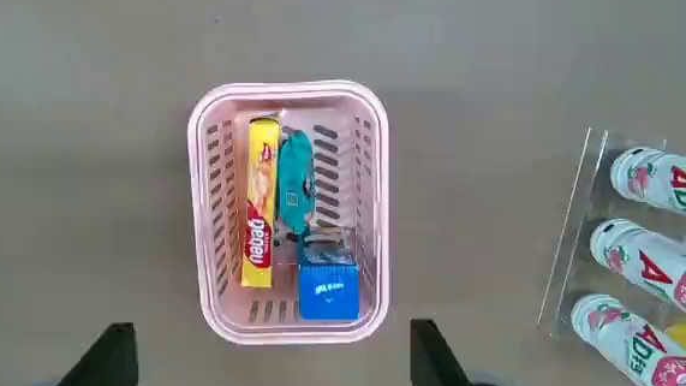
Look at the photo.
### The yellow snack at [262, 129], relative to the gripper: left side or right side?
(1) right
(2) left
(2)

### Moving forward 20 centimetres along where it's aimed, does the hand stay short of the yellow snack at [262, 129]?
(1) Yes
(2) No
(1)

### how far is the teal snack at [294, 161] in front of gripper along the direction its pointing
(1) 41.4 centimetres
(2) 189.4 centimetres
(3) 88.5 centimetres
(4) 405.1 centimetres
(1)

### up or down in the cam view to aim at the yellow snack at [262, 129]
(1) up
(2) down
(1)

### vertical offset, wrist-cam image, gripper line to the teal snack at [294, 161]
0.6 centimetres up.

